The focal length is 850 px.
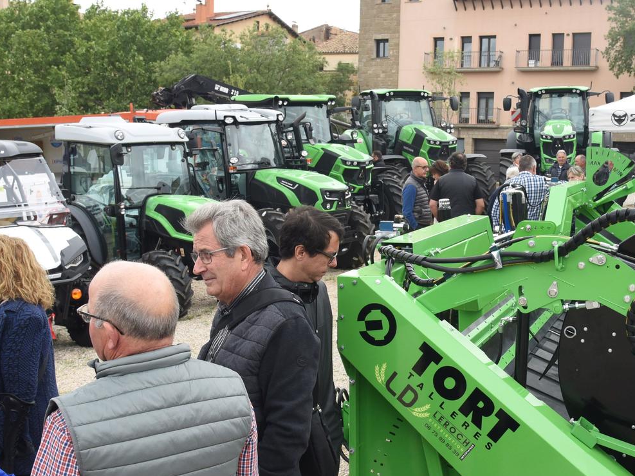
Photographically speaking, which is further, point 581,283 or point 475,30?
point 475,30

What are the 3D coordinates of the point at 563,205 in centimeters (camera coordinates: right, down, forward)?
(155, -21, 525)

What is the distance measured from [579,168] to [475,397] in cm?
817

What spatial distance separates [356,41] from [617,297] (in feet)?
166

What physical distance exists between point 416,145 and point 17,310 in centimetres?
1327

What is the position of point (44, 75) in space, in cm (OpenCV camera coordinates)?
(-1067, -634, 3476)

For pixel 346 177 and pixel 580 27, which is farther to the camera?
pixel 580 27

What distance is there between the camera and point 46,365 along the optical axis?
10.8 ft

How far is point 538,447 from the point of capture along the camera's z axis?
299 cm

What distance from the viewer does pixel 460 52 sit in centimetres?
4042

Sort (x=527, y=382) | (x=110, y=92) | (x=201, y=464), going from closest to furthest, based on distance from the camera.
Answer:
(x=201, y=464)
(x=527, y=382)
(x=110, y=92)

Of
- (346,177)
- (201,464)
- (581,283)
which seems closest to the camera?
(201,464)

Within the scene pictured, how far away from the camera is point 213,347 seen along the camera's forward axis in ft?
8.83

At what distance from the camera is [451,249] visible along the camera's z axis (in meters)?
4.08

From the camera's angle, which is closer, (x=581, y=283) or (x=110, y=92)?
(x=581, y=283)

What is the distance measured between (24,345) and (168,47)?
35.2 m

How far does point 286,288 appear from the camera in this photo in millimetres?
3007

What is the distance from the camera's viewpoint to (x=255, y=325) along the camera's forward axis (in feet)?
8.57

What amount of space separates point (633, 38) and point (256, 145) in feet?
88.0

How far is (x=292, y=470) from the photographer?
104 inches

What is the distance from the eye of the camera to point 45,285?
338 cm

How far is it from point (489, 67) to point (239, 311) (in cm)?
3854

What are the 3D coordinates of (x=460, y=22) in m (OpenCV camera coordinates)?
(6.84, -10.19, 40.34)
